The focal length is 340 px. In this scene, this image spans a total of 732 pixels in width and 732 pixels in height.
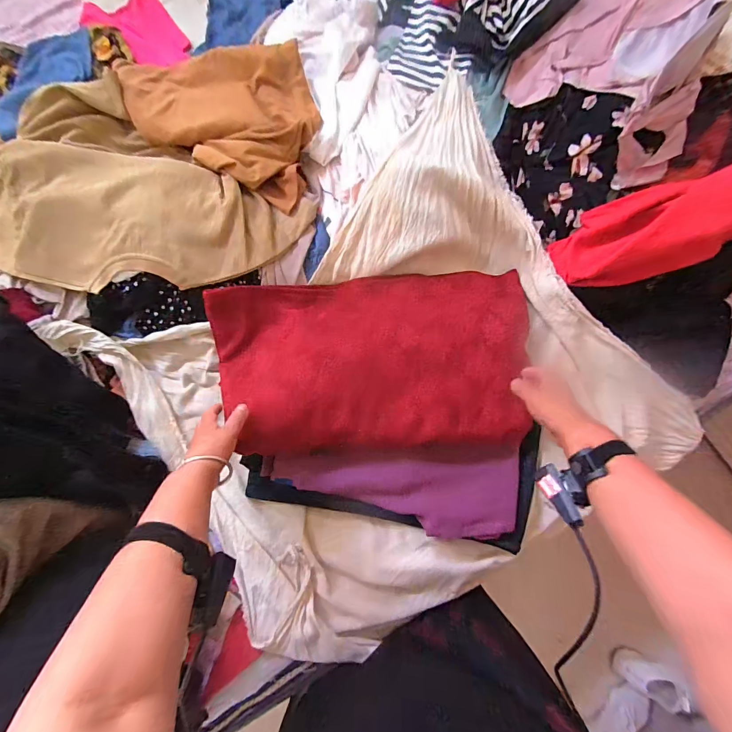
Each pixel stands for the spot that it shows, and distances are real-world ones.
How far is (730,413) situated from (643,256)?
34.02 inches

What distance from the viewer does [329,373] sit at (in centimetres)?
56.5

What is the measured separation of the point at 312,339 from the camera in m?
0.582

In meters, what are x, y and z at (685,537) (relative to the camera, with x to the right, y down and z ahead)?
(0.275, 0.148, 0.296)

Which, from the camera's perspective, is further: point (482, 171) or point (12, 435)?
point (482, 171)

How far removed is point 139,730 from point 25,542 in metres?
0.440

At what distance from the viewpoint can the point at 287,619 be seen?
589 mm

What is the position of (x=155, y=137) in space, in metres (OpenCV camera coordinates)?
(-0.433, -0.468, 0.704)

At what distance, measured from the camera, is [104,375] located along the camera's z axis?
0.652 m

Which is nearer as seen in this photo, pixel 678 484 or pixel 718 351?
pixel 718 351

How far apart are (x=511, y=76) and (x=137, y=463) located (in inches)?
39.58

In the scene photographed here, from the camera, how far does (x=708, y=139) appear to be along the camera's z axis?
54.0cm

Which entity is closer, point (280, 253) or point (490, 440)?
point (490, 440)

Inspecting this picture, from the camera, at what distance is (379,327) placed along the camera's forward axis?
596 millimetres

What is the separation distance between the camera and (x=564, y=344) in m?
0.614

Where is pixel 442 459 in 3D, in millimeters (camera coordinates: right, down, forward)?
(125, 154, 562)

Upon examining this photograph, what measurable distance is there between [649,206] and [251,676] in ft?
3.308

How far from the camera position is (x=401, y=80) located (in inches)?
26.00

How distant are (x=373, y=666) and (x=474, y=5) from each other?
1224 mm

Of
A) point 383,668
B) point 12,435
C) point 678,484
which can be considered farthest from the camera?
point 678,484

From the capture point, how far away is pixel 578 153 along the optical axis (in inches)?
24.42

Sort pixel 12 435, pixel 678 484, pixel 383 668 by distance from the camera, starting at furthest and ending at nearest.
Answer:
pixel 678 484 → pixel 383 668 → pixel 12 435

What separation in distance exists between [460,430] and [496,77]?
68.0 cm
